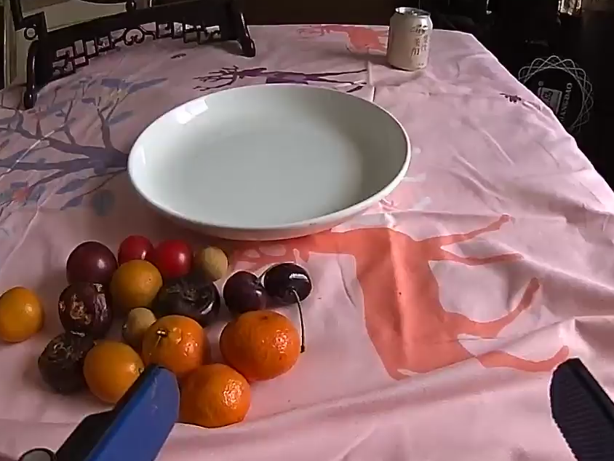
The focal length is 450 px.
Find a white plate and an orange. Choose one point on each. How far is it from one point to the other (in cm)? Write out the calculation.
White plate: pixel (265, 161), depth ≈ 41.2 cm
Orange: pixel (261, 341), depth ≈ 23.2 cm
Difference in the image plane ≈ 13.4 cm
Depth difference = 41.2 - 23.2 = 18.0 cm
Distance = √(difference in the image plane² + depth difference²) = √(13.4² + 18.0²) = 22.4 cm
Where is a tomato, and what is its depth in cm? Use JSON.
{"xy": [168, 256], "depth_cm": 28.4}
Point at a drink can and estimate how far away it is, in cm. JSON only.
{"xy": [410, 26], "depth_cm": 60.4}
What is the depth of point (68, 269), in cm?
26.2
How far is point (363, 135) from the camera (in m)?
0.44
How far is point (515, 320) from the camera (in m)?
0.29
